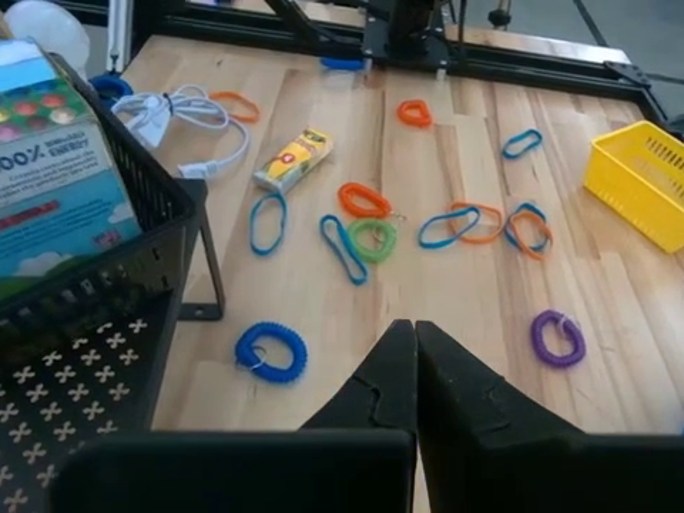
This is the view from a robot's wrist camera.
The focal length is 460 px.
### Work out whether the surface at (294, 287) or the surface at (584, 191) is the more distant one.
surface at (584, 191)

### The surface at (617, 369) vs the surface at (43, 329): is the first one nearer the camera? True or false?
false

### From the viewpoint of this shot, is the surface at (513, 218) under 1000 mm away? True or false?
true

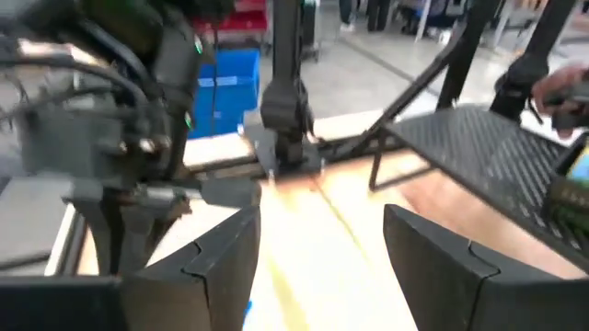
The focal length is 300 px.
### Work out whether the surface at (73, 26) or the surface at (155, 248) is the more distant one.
surface at (155, 248)

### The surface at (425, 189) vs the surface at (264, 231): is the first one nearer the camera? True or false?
false

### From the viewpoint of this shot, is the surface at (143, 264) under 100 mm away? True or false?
false

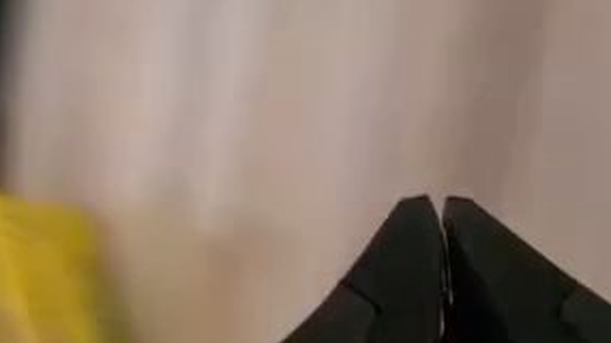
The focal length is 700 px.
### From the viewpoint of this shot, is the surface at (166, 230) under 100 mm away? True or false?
false

